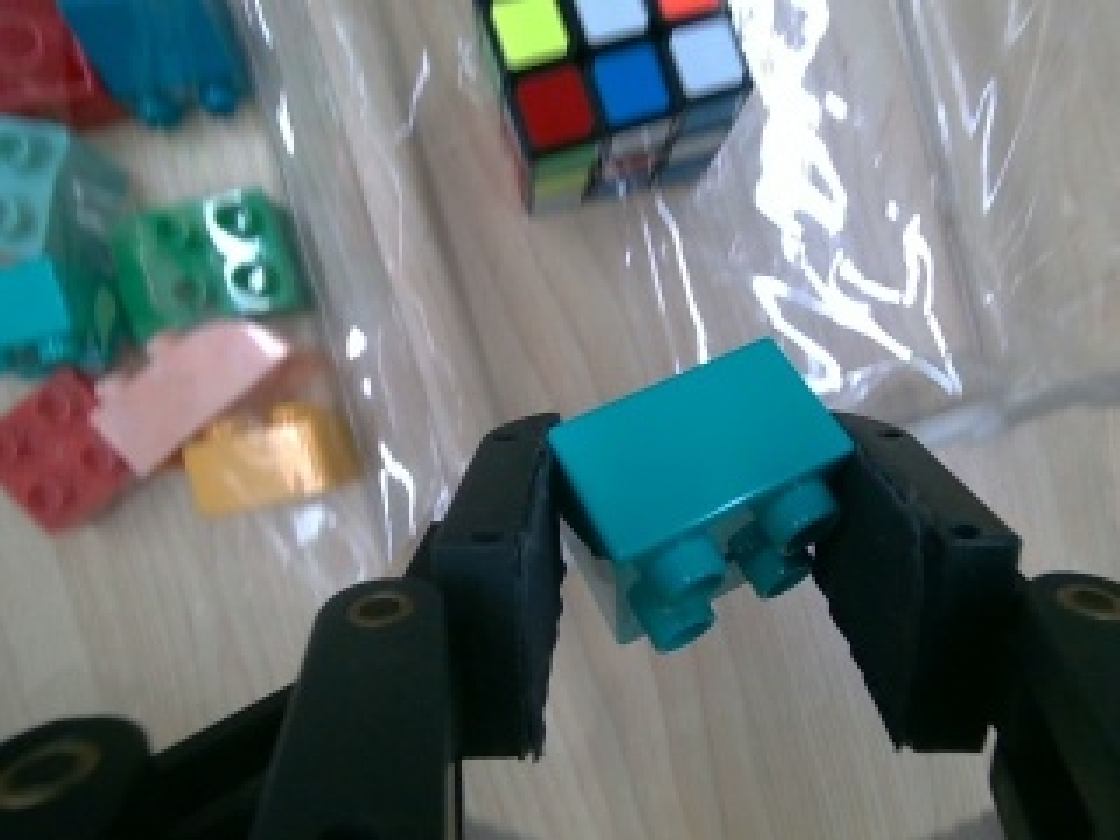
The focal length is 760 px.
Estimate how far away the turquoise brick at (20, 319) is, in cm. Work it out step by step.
Actual size ~ 2.7 cm
Edges: (17, 265), (24, 373)
Apparent size = sqrt((24 - 17)**2 + (373 - 265)**2) = 108 px
Depth = focal length * actual size / apparent size = 760 * 2.7 / 108 = 19.0 cm
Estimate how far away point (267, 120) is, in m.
0.216
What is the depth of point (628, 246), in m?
0.230
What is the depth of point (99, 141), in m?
0.210
